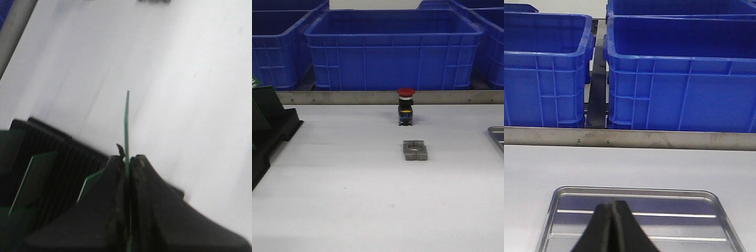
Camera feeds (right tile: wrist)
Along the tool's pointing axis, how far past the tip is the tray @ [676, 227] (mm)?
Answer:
234 millimeters
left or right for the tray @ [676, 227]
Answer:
right
